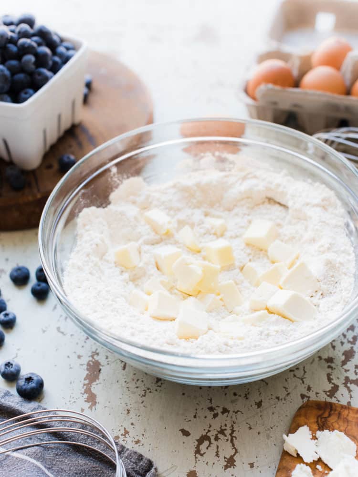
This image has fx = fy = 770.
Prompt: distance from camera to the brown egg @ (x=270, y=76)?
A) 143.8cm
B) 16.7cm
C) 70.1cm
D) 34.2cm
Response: C

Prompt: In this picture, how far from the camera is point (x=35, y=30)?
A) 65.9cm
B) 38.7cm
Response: A

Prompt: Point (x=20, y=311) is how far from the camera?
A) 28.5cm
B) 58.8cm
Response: B

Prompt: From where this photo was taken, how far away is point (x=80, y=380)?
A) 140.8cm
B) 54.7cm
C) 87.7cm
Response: B

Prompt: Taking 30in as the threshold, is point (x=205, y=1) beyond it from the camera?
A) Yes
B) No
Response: A

